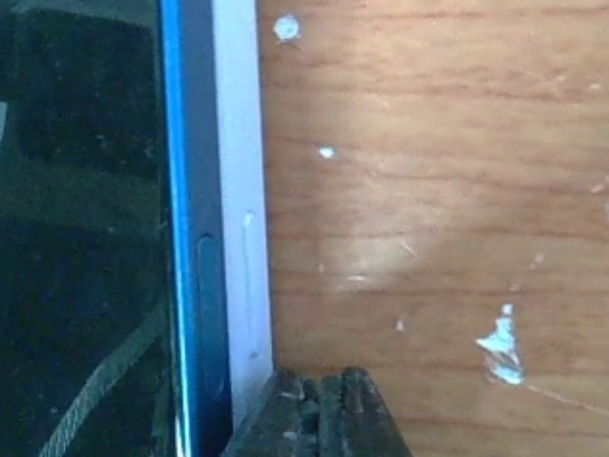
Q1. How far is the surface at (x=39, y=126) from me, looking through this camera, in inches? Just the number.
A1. 4

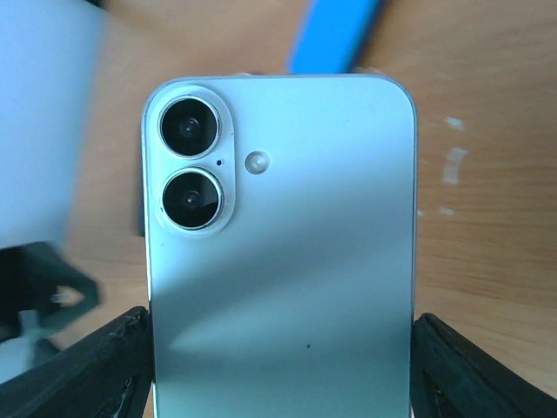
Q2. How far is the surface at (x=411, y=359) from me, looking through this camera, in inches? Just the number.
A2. 4

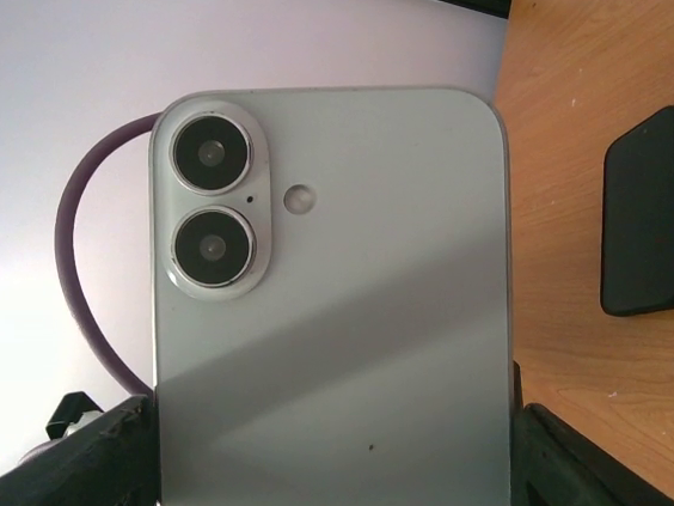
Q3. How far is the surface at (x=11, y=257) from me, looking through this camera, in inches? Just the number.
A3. 28

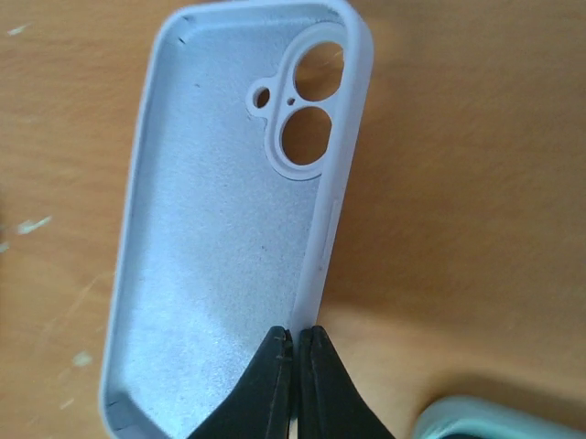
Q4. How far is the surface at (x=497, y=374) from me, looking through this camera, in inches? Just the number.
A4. 4

